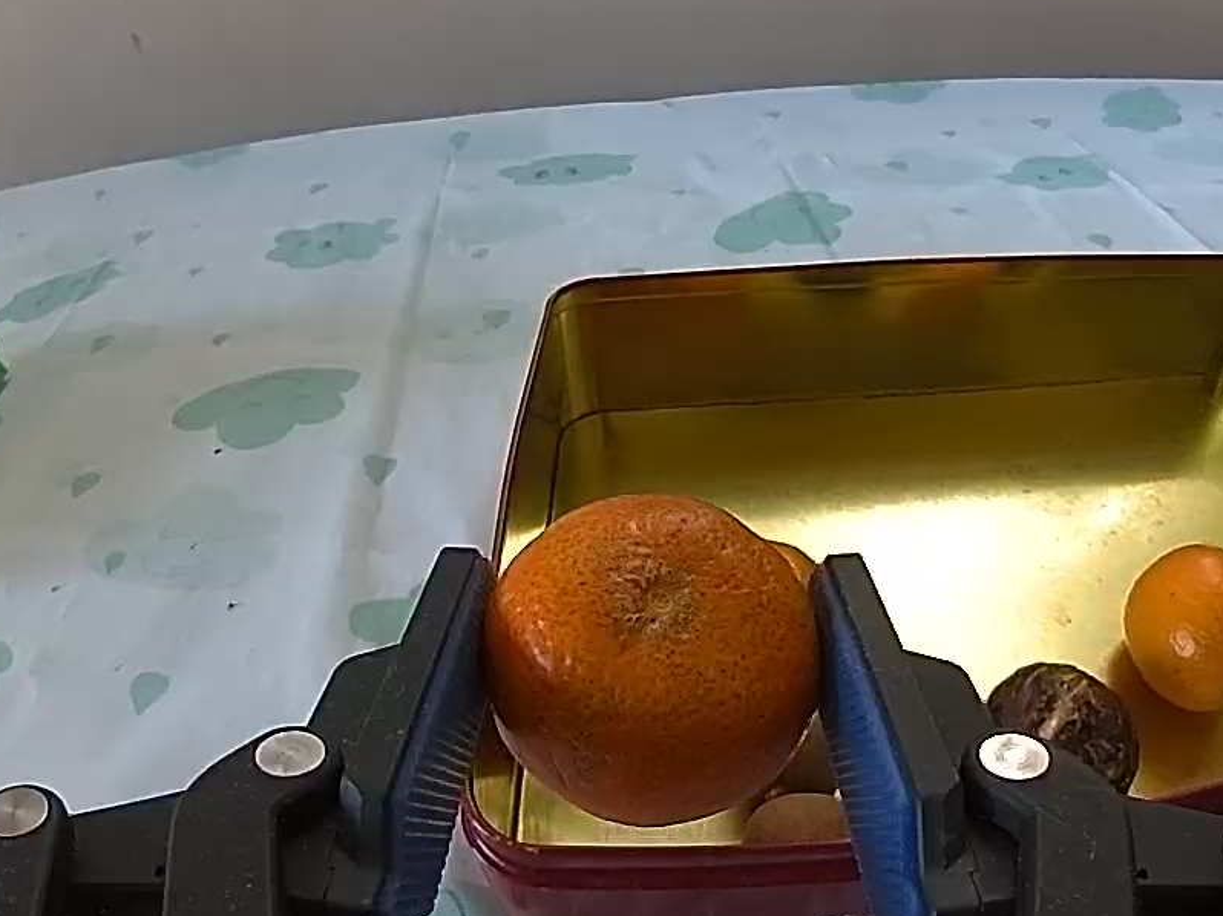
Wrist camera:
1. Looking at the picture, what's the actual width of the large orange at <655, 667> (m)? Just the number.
0.04
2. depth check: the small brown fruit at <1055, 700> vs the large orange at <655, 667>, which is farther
small brown fruit
